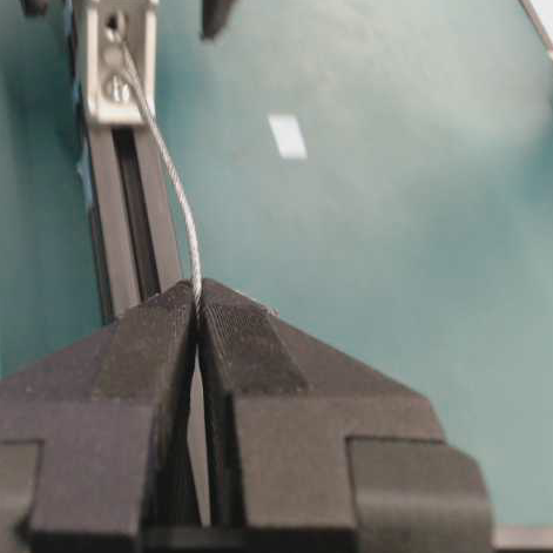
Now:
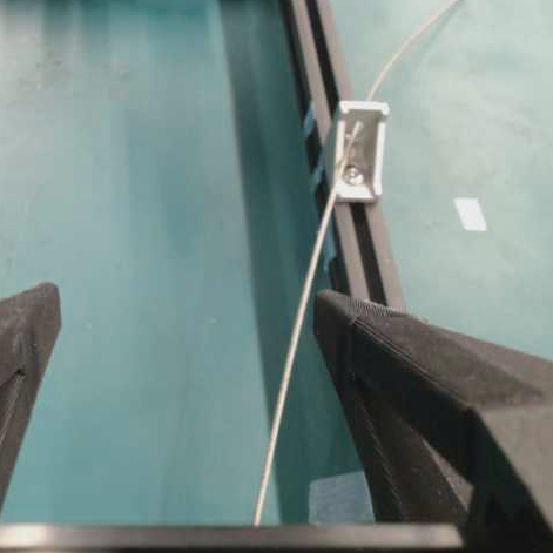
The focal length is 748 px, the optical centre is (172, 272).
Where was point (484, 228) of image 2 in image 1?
[304, 155]
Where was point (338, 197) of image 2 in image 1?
[96, 121]
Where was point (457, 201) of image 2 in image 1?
[272, 119]
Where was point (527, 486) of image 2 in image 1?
on the gripper
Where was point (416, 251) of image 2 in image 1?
[217, 189]
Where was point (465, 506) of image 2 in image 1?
on the gripper
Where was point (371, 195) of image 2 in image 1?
[141, 117]
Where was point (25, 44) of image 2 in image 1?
out of view
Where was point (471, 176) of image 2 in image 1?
[290, 88]
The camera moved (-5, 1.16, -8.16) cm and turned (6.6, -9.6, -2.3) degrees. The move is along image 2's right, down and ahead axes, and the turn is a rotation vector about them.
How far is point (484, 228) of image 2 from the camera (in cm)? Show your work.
Match in image 1: (304, 155)
Lens distortion: small
With the camera's turn undone = (304, 155) rotated by (-6.6, 9.6, 2.3) degrees = (439, 247)
Parallax in x = 439 − 484 = -45 px
Pixels from centre = 439 − 172 = 267 px
Depth = (focal length × move right − pixels from centre × move ahead) / parallax = (748 × (-5) − 267 × (-8.16)) / (-45) = (-3740 − (-2178.72)) / (-45) = -1561.28 / (-45) = 34.7 cm
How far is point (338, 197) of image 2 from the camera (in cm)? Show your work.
Match in image 1: (96, 121)
Lens distortion: small
With the camera's turn undone = (96, 121) rotated by (-6.6, 9.6, 2.3) degrees = (226, 209)
Parallax in x = 226 − 338 = -112 px
Pixels from centre = 226 − 172 = 54 px
Depth = (focal length × move right − pixels from centre × move ahead) / parallax = (748 × (-5) − 54 × (-8.16)) / (-112) = (-3740 − (-440.64)) / (-112) = -3299.36 / (-112) = 29.5 cm
